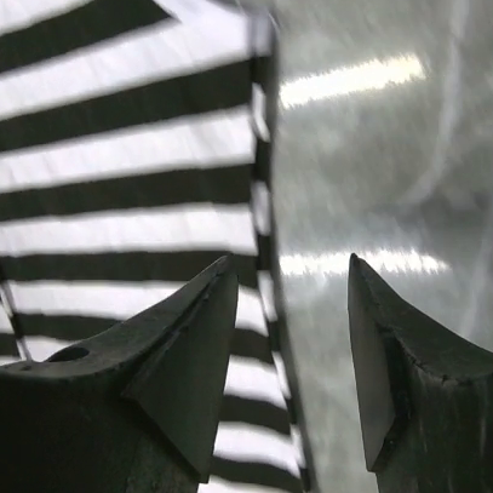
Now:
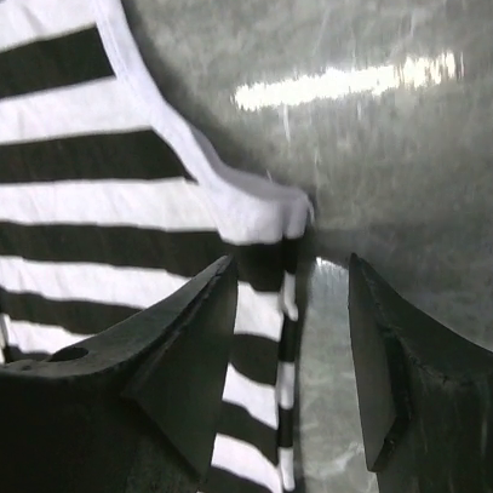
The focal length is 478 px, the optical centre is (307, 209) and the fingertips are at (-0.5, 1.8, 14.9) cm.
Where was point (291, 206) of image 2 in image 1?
[257, 22]
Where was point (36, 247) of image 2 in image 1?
[24, 135]
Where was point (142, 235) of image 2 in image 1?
[123, 96]
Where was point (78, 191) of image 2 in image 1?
[60, 68]
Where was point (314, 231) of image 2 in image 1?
[280, 49]
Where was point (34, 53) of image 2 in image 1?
out of view
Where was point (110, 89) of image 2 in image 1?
out of view
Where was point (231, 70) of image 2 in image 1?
out of view
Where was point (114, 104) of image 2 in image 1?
out of view
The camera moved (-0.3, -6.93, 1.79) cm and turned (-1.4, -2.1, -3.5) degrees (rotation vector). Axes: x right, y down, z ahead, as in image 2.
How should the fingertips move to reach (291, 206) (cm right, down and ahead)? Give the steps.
In image 1: (257, 22)
Lens distortion: small
With the camera's turn undone = (257, 22) rotated by (1.4, 2.1, 3.5) degrees = (286, 7)
Disparity in y = 7 - 206 = -199 px
Pixels from centre = 7 - 209 = -202 px
Depth = (focal length · move down - pixels from centre · move ahead) / disparity = (478 · (-6.93) - (-202) · 1.79) / (-199) = (-3312.54 - (-361.58)) / (-199) = -2950.96 / (-199) = 14.8 cm
Right of the camera = (x - centre x) · depth / focal length = (291 - 307) · 14.8 / 478 = -0.5 cm
Down from the camera = (y - centre y) · depth / focal length = (206 - 209) · 14.8 / 478 = -0.1 cm
From the fingertips = (right, down, depth) - fingertips = (-0.5, -0.1, 14.8) - (-0.5, 1.8, 14.9) = (0.0, -1.9, -0.1) cm
Between the fingers? maybe
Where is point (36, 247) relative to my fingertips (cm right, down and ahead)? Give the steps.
In image 1: (24, 135)
Lens distortion: small
With the camera's turn undone = (24, 135) rotated by (1.4, 2.1, 3.5) degrees = (51, 108)
Disparity in y = 108 - 247 = -139 px
Pixels from centre = 108 - 209 = -101 px
Depth = (focal length · move down - pixels from centre · move ahead) / disparity = (478 · (-6.93) - (-101) · 1.79) / (-139) = (-3312.54 - (-180.79)) / (-139) = -3131.75 / (-139) = 22.5 cm
Right of the camera = (x - centre x) · depth / focal length = (36 - 307) · 22.5 / 478 = -12.8 cm
Down from the camera = (y - centre y) · depth / focal length = (247 - 209) · 22.5 / 478 = 1.8 cm
From the fingertips = (right, down, depth) - fingertips = (-12.8, 1.8, 22.5) - (-0.5, 1.8, 14.9) = (-12.3, 0.0, 7.6) cm
Between the fingers? no
